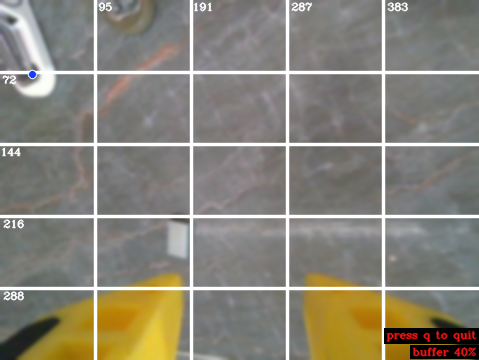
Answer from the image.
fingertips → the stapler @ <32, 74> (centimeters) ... 17
